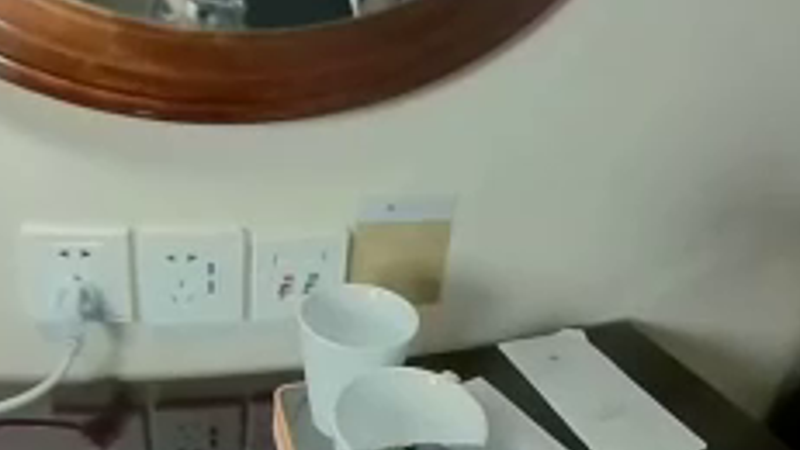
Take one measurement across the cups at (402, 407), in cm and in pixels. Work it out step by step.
Real size: about 8.2 cm
Edge pixels: (336, 412), (478, 403)
Apparent size = sqrt((478 - 336)^2 + (412 - 403)^2) = 142 px
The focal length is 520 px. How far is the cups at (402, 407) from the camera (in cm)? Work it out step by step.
Distance from the camera = focal length * real size / apparent size = 520 * 8.2 / 142 = 30.0 cm
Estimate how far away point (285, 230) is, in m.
0.452
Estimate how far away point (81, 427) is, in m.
0.359
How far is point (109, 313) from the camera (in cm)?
40.5
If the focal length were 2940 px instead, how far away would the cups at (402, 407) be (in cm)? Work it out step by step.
Distance from the camera = focal length * real size / apparent size = 2940 * 8.2 / 142 = 169.8 cm
